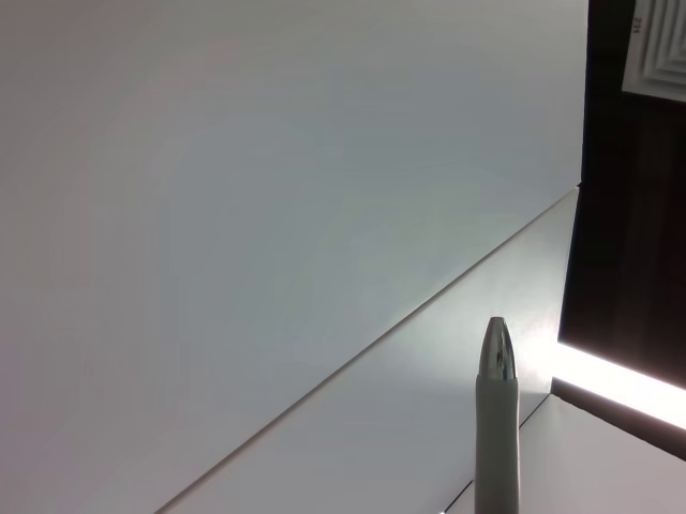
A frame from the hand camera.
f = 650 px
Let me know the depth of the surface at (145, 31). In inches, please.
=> 15.3 in
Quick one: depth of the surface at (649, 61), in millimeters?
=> 2546 mm
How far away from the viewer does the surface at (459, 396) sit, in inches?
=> 34.0 in
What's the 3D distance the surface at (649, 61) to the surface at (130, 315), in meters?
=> 2.628 m
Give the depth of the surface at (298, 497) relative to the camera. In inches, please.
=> 25.5 in
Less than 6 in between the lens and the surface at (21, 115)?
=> Nope
